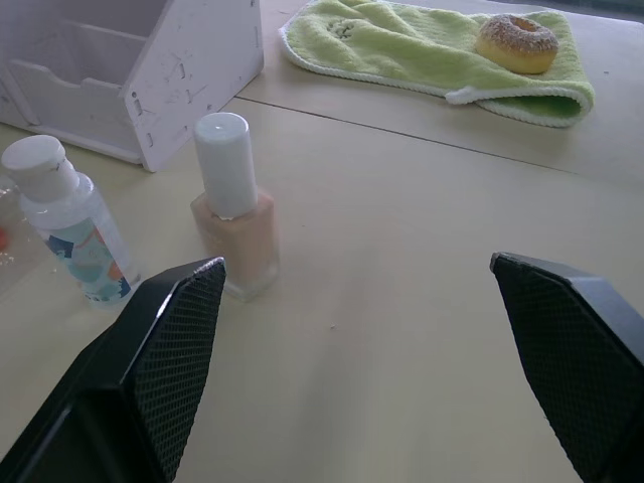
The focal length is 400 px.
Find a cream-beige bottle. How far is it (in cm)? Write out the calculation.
Position in the image: (233, 213)
Opposite edges: (195, 218), (267, 194)
Size in the image = sqrt((267 - 195)^2 + (218 - 194)^2) = 76 px
Physical size ≈ 3.7 cm
Depth = focal length * physical size / size in the image = 400 * 3.7 / 76 = 19.5 cm
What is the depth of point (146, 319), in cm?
6.5
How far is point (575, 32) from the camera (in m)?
0.498
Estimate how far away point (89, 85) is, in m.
0.264
